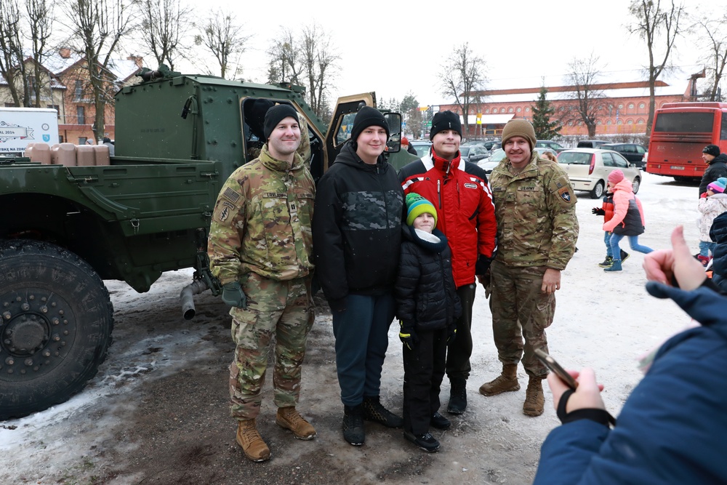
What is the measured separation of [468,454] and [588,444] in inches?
85.6

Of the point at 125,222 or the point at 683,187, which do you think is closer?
the point at 125,222

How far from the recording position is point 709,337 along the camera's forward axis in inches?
30.5

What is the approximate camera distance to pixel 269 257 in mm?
2846

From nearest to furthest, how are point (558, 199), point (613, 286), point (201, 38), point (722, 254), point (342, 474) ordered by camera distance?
point (722, 254)
point (342, 474)
point (558, 199)
point (613, 286)
point (201, 38)

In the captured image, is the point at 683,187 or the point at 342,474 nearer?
the point at 342,474

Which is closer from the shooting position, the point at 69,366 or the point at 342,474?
the point at 342,474

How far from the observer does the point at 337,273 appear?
111 inches

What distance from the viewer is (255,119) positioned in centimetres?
445

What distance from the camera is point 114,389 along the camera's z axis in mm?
3629

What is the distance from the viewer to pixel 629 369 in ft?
12.9

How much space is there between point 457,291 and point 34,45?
86.4 ft

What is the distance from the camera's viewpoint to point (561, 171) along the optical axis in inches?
132

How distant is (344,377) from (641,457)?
2.39 m

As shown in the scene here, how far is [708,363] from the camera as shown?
748 mm

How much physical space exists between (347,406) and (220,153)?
2.56 m

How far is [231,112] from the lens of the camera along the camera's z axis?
4.59 meters

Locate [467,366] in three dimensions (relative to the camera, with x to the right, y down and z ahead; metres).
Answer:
(0.69, 0.82, 3.40)

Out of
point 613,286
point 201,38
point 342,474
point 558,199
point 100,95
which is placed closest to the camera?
point 342,474

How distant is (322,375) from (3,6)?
2503cm

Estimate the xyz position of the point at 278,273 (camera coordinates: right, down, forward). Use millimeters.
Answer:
(-471, 170, 2844)

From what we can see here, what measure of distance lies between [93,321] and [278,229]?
1485mm

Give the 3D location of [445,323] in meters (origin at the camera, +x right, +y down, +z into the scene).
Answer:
(0.47, 0.46, 2.94)
